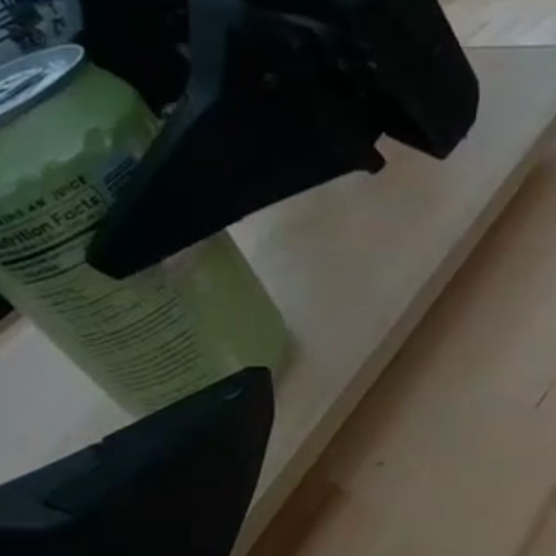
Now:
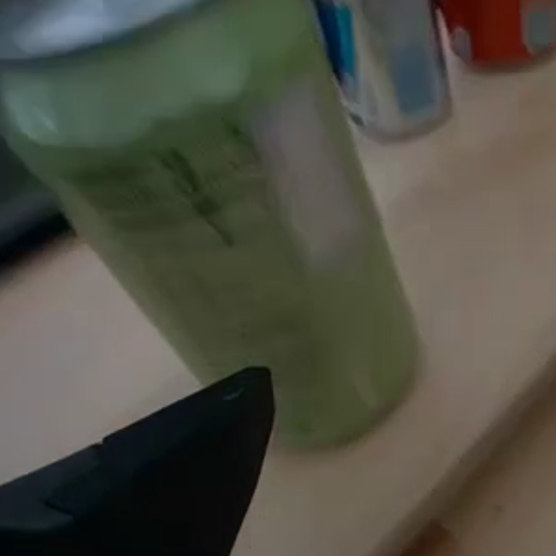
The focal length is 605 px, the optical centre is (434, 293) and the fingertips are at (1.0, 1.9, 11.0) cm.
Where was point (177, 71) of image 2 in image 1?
[32, 145]
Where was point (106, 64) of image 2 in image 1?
out of view
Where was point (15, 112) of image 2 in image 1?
out of view
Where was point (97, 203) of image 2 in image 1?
out of view
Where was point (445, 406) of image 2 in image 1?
[320, 373]
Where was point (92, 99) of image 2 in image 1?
out of view
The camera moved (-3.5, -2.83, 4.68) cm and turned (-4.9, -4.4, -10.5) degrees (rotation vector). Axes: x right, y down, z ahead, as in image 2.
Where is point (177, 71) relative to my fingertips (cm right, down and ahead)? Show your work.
Same point in image 1: (32, 145)
Lens distortion: small
Without the rotation = (32, 145) rotated by (4.9, 4.4, 10.5) degrees = (122, 31)
Shift in x = 122 - 177 = -55 px
Pixels from centre = 122 - 434 = -312 px
Depth = (focal length × move right - pixels from centre × move ahead) / shift = (605 × (-3.5) - (-312) × 4.68) / (-55) = (-2117.5 - (-1460.16)) / (-55) = -657.34 / (-55) = 12.0 cm
Right of the camera = (x - centre x) × depth / focal length = (177 - 434) × 12.0 / 605 = -5.1 cm
Down from the camera = (y - centre y) × depth / focal length = (71 - 293) × 12.0 / 605 = -4.4 cm
Offset = (right, down, depth) - fingertips = (-5.1, -4.4, 12.0) - (1.0, 1.9, 11.0) = (-6.1, -6.3, 1.0) cm
Between the fingers? no
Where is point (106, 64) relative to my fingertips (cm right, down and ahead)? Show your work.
Same point in image 1: out of view, so can't triangulate
Depth ≈ 10.9 cm
Right of the camera = (x - centre x) × depth / focal length = (106 - 434) × 10.9 / 605 = -5.9 cm
Down from the camera = (y - centre y) × depth / focal length = (64 - 293) × 10.9 / 605 = -4.1 cm
Offset = (right, down, depth) - fingertips = (-5.9, -4.1, 10.9) - (1.0, 1.9, 11.0) = (-6.9, -6.0, -0.1) cm
Between the fingers? no
